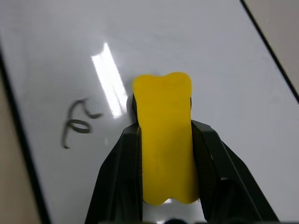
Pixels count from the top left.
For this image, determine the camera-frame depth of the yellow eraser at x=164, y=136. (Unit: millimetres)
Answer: 87 mm.
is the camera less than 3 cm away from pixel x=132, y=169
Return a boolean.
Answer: False
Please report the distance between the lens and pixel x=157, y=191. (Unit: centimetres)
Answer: 8.1 cm.
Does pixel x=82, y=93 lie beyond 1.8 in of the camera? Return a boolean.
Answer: True
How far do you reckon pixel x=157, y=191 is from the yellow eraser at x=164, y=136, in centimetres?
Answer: 2.5 cm.
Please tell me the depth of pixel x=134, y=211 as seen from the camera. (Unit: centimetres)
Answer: 6.6 cm.
